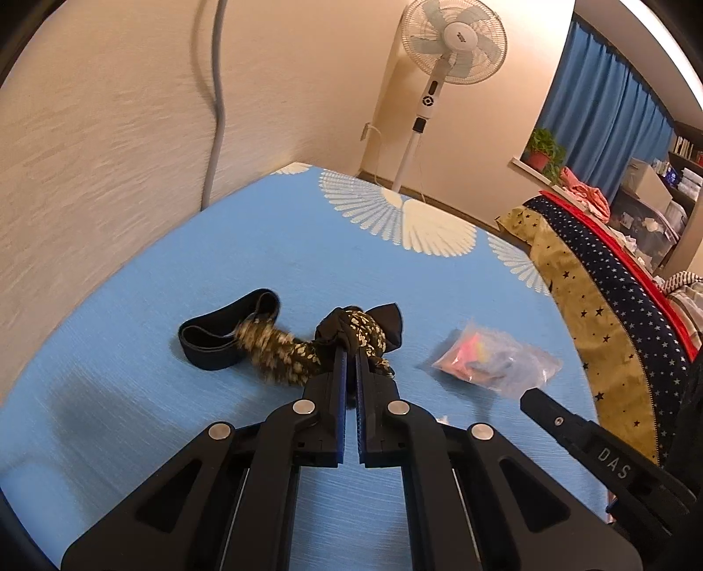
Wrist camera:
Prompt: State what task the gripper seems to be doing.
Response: Picking up a dark, patterned fabric item

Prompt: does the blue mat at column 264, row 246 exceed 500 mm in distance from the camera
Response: No.

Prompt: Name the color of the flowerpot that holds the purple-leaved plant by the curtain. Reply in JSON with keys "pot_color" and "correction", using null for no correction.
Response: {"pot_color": "red", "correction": "the plant's leaves are green, not purple"}

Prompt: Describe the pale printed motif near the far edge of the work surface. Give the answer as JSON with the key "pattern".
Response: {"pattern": "large white and cream flower-like shapes with radiating petals"}

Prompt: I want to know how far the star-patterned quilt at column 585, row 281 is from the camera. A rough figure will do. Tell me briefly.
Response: Roughly 481 mm.

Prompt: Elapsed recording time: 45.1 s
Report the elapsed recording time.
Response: 45.1 s

